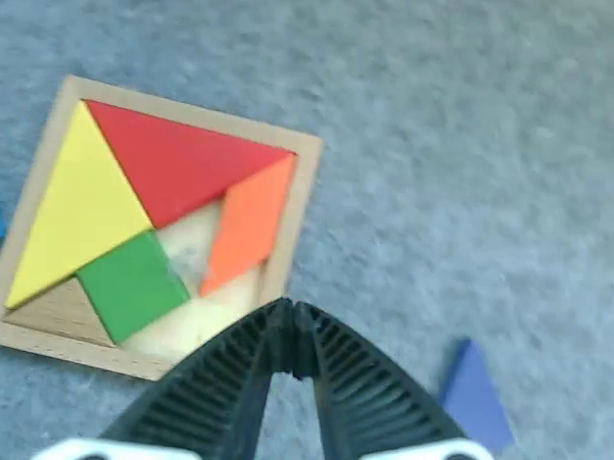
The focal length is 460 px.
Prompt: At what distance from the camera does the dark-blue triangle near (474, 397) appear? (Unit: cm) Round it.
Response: around 20 cm

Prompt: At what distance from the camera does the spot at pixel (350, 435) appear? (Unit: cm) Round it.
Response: around 8 cm

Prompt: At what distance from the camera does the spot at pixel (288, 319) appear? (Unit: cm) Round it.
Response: around 12 cm

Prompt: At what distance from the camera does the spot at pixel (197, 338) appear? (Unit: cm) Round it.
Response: around 20 cm

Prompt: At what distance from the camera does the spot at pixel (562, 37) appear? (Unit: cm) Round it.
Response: around 23 cm

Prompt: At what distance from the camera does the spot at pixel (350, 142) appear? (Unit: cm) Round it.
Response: around 22 cm

